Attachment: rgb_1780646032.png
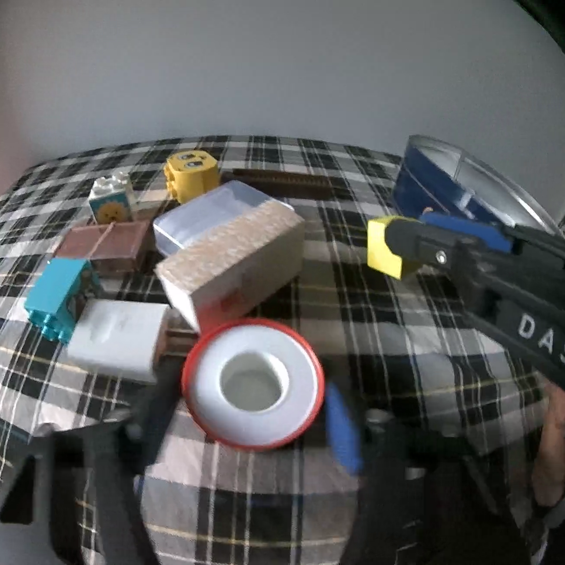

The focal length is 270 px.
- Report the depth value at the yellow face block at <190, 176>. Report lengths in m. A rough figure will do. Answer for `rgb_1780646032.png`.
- 0.19 m.
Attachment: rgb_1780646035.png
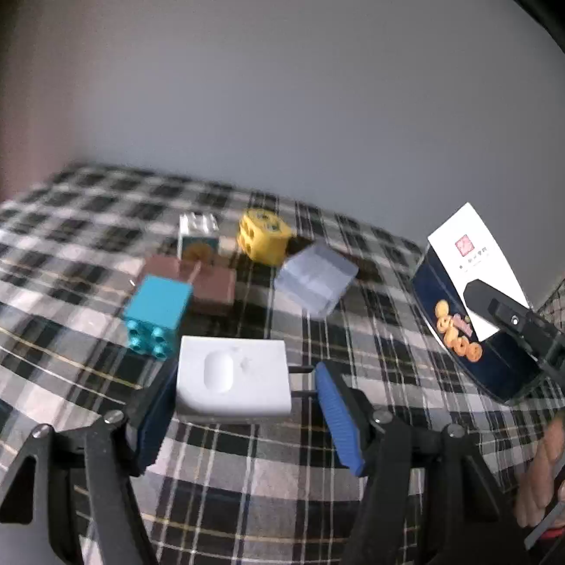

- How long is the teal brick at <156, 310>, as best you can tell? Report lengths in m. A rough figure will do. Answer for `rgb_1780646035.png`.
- 0.05 m.
